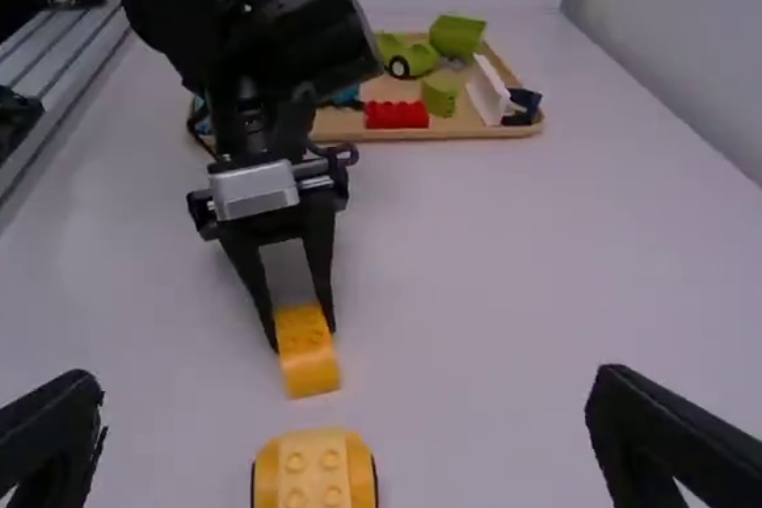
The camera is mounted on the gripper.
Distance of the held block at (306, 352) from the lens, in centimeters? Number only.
30.2
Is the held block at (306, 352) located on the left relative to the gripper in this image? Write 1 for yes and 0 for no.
1
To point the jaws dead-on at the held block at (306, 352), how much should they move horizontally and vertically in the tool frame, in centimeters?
left: 2.4 and down: 13.5
